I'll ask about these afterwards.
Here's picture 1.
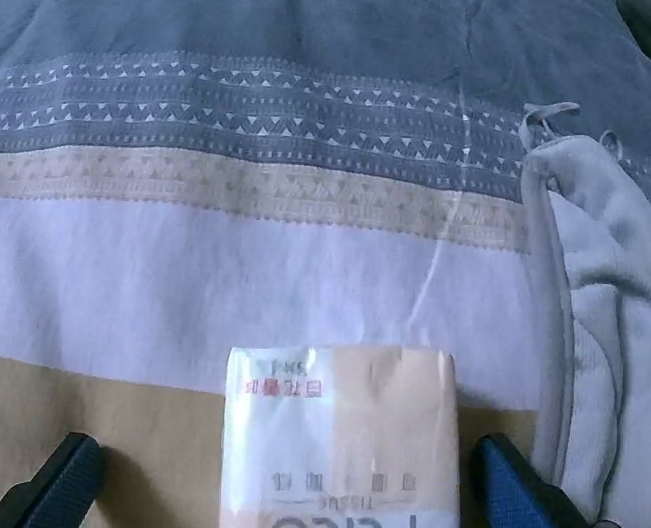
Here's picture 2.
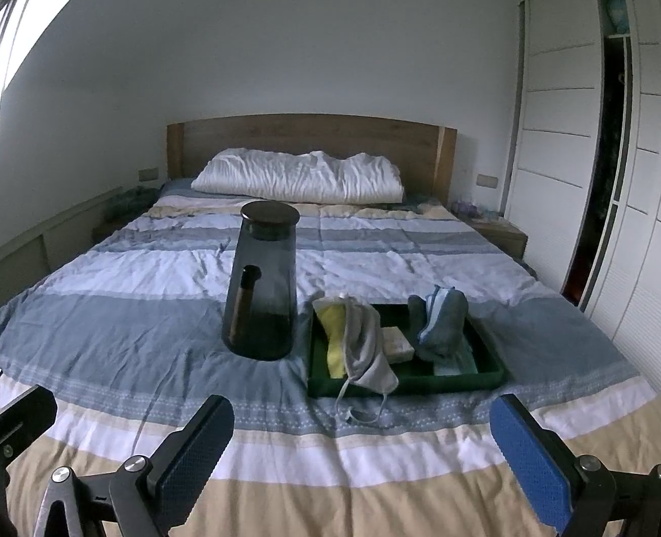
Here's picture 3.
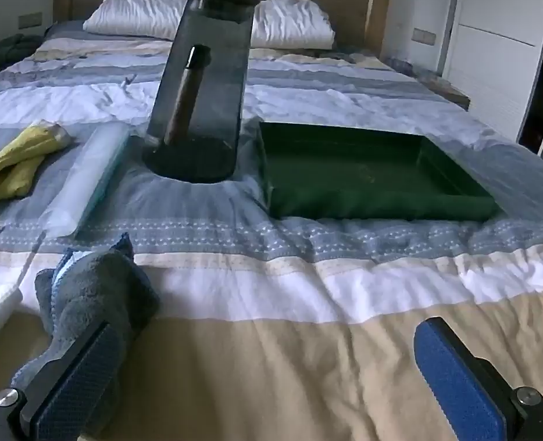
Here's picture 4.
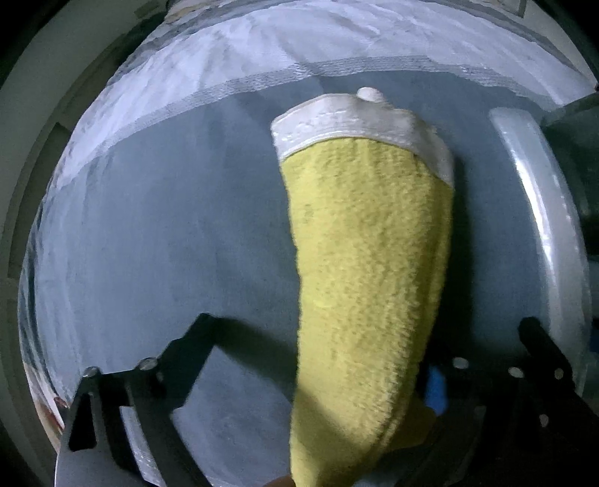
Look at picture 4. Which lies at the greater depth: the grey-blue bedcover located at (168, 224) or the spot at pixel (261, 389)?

grey-blue bedcover located at (168, 224)

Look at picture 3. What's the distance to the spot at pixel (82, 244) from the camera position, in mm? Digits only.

336

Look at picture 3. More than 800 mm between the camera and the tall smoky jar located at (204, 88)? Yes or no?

no

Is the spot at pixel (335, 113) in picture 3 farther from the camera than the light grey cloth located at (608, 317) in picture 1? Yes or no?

yes

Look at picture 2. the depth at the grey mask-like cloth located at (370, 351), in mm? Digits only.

450

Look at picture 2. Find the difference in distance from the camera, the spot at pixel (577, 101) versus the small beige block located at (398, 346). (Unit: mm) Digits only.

704

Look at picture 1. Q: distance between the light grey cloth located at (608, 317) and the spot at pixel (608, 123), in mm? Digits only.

136

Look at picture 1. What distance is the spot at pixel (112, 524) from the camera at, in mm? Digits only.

84

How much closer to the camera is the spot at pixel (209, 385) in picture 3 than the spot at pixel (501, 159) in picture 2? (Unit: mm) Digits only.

1691

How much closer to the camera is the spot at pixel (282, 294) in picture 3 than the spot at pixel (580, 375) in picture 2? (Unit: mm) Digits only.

125

